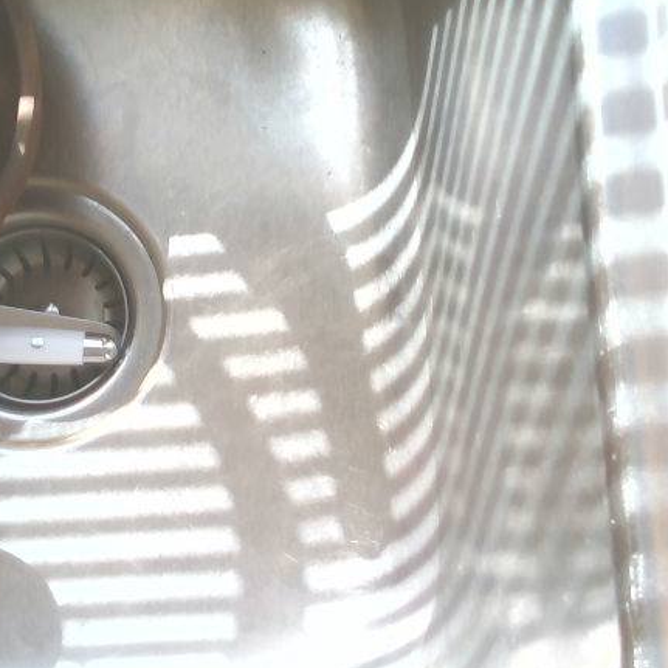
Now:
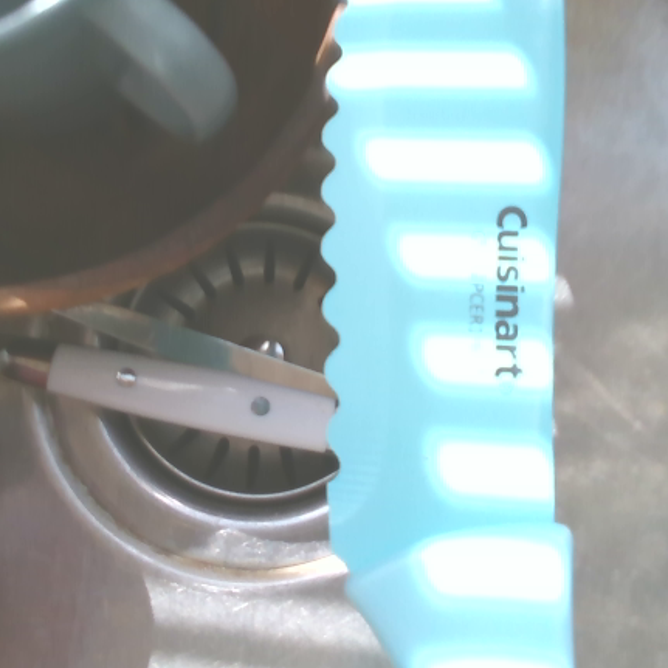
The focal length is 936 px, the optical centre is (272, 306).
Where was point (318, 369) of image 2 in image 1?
[80, 316]
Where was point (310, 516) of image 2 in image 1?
[82, 405]
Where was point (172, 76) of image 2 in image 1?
out of view
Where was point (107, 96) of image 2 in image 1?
out of view
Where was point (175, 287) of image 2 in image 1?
out of view
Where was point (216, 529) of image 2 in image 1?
[24, 421]
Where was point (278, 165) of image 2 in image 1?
[2, 197]
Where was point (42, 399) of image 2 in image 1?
out of view
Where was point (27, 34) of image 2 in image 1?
out of view
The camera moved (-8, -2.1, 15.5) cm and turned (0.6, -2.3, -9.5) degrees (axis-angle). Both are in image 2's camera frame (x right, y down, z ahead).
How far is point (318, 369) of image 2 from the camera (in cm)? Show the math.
In image 1: (80, 316)
Lens distortion: small
Corrected for the turn = (80, 316) rotated by (-0.6, 2.3, 9.5) degrees = (119, 297)
Disparity in x = 119 − 318 = -199 px
Pixels from centre = 119 − 272 = -153 px
Depth = (focal length × move right − pixels from centre × move ahead) / disparity = (936 × (-8) − (-153) × 15.5) / (-199) = (-7488 − (-2371.5)) / (-199) = -5116.5 / (-199) = 25.7 cm
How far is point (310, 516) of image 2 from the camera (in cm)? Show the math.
In image 1: (82, 405)
Lens distortion: small
Corrected for the turn = (82, 405) rotated by (-0.6, 2.3, 9.5) degrees = (106, 385)
Disparity in x = 106 − 310 = -204 px
Pixels from centre = 106 − 272 = -166 px
Depth = (focal length × move right − pixels from centre × move ahead) / disparity = (936 × (-8) − (-166) × 15.5) / (-204) = (-7488 − (-2573)) / (-204) = -4915 / (-204) = 24.1 cm
